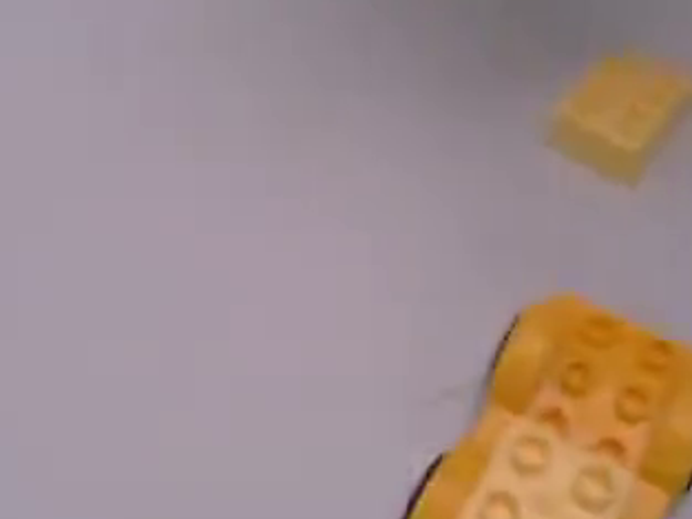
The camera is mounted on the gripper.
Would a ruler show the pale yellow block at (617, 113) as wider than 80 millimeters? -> No.
